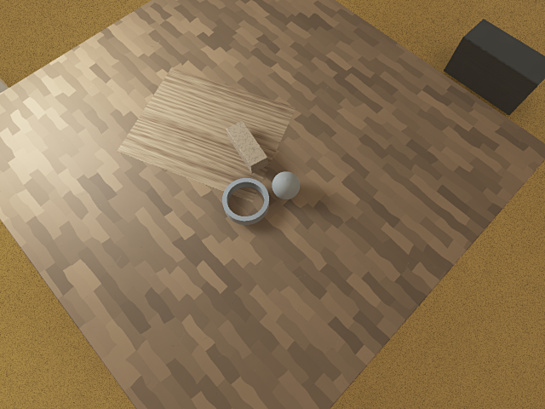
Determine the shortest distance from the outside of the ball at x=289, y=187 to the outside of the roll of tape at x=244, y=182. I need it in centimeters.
1.1
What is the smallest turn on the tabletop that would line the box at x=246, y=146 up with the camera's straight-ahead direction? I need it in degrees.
30
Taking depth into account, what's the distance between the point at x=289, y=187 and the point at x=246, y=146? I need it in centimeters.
13.8
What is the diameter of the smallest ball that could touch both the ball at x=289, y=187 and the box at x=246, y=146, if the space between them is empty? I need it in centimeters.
4.4
